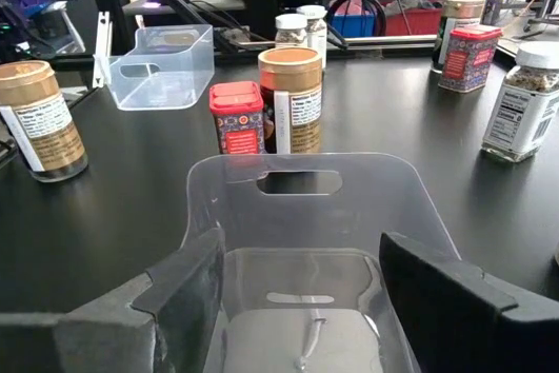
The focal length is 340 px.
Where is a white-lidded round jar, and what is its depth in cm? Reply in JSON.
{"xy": [291, 21], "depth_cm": 49.1}
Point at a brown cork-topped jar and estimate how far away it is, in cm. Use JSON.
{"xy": [291, 65], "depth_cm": 29.0}
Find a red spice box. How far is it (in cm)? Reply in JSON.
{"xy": [473, 41], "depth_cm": 47.6}
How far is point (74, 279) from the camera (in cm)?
25.5
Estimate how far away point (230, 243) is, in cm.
26.0
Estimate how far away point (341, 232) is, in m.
0.251
